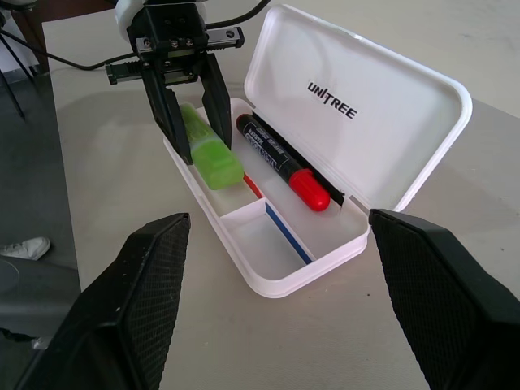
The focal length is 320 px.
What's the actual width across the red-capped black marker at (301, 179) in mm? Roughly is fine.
16 mm.
